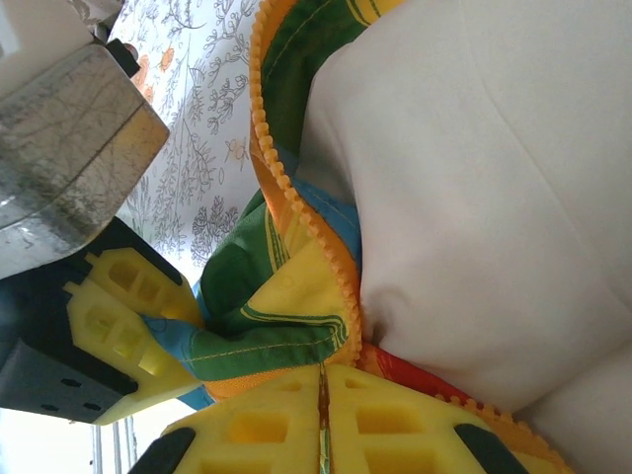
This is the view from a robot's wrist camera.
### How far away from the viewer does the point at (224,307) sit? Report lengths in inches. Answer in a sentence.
I'd say 5.8 inches.

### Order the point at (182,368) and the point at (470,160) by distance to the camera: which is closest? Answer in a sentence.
The point at (470,160) sits closer.

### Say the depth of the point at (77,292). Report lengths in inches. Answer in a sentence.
It's roughly 4.6 inches from the lens.

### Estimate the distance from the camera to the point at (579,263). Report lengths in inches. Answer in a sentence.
Its depth is about 2.6 inches.

